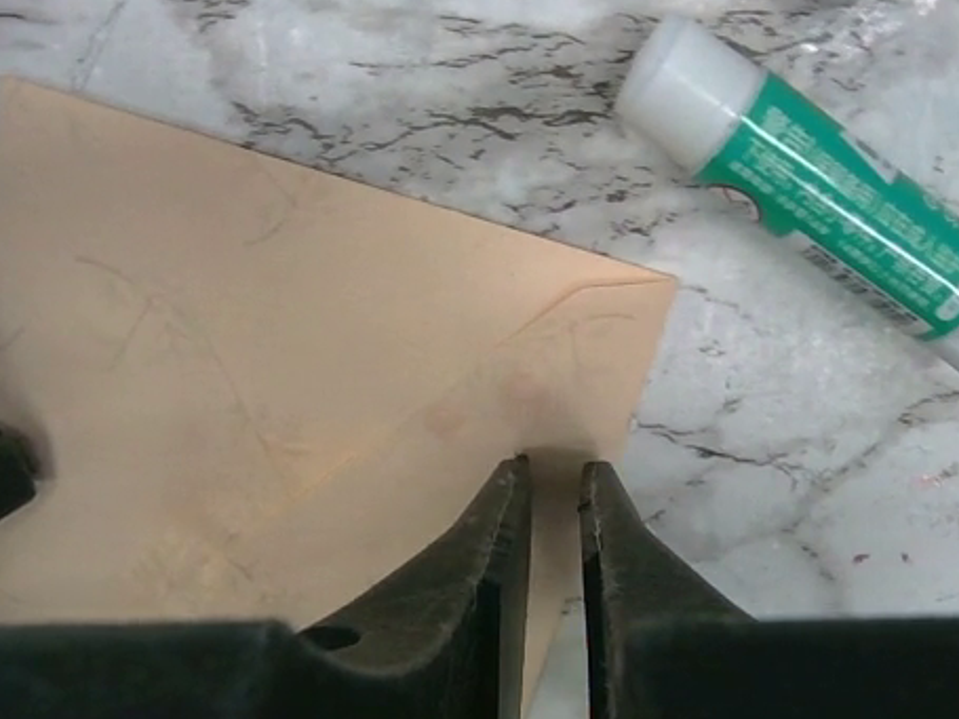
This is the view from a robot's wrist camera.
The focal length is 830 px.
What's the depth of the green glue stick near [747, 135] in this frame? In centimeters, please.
11.8

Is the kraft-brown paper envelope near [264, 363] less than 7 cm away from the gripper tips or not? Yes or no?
Yes.

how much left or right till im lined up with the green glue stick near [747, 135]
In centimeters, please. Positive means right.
+2.7

